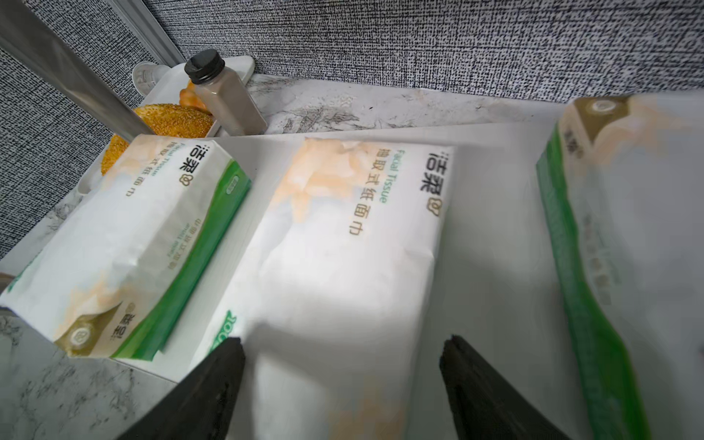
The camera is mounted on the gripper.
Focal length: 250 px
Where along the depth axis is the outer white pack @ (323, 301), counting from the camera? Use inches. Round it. Maybe 4 in.
